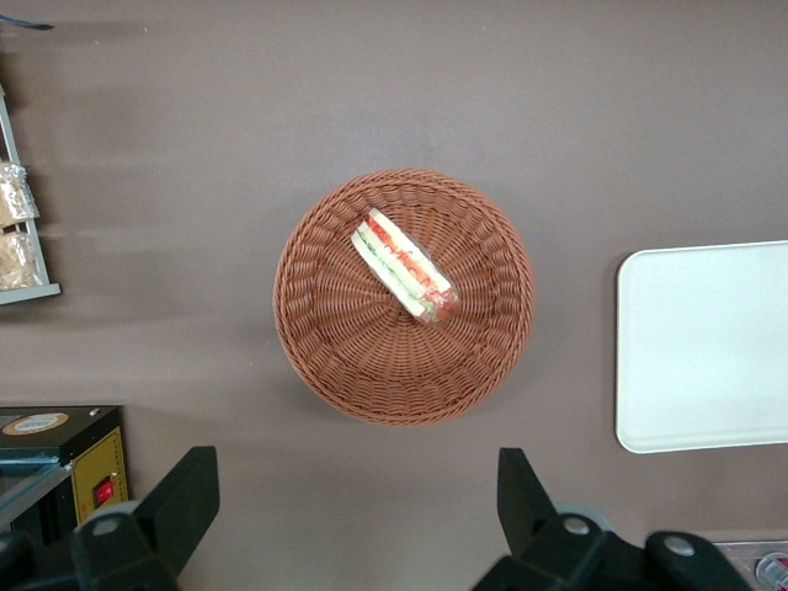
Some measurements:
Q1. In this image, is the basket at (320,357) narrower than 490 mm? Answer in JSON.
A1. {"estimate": true}

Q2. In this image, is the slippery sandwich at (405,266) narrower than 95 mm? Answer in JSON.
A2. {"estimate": true}

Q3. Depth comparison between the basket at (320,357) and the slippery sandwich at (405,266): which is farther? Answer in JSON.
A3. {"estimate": "basket"}

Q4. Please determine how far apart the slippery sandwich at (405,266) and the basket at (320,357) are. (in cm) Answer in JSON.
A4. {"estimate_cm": 17.0}

